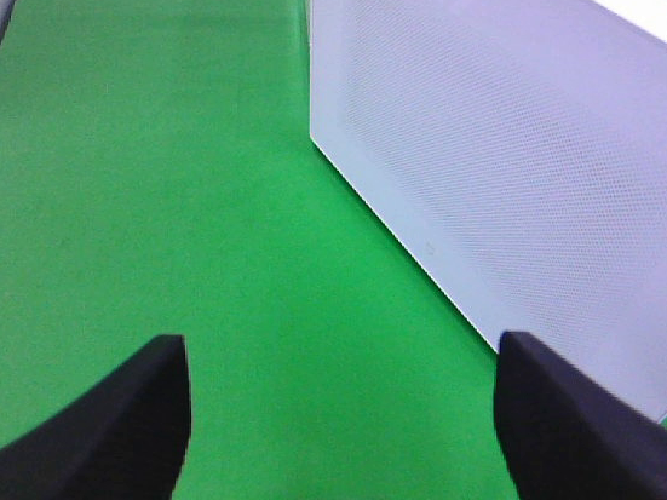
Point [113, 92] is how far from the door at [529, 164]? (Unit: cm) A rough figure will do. 46 centimeters.
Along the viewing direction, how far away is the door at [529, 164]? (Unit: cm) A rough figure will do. 30 centimeters.
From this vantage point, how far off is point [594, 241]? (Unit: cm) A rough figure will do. 28 centimeters.
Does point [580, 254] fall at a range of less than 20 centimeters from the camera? No.
